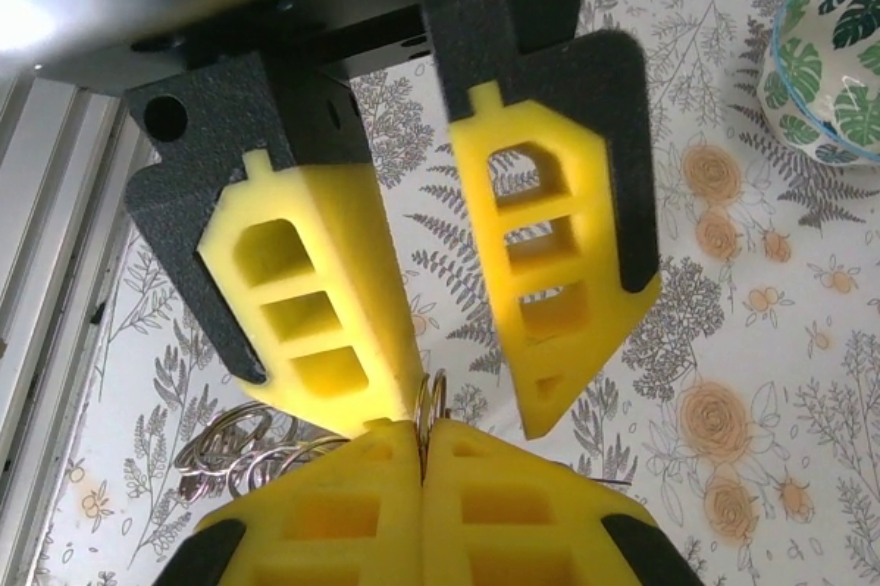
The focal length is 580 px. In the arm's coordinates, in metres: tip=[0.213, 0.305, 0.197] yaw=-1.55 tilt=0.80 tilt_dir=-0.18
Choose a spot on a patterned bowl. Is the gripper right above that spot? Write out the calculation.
Patterned bowl: at (819, 82)
Going straight down, the gripper lands at: (338, 444)
Gap right in the picture: about 0.311 m
Gap up in the picture: about 0.218 m
Picture right, in the arm's axes = (cos(yaw), sin(yaw)) = (cos(-1.55), sin(-1.55)) = (0.021, -1.000)
Picture up, in the arm's axes = (-sin(yaw), cos(yaw)) = (1.000, 0.021)
Move = gap right * picture right + gap up * picture up = 0.311 * (0.021, -1.000) + 0.218 * (1.000, 0.021) = (0.225, -0.306) m
Goal = tip + move = (0.213, 0.305) + (0.225, -0.306) = (0.438, -0.001) m
Distance to move = sqrt(0.225^2 + (-0.306)^2) = 0.380 m
Lined up (within 0.02 m)? 0.380 >= 0.02, so no
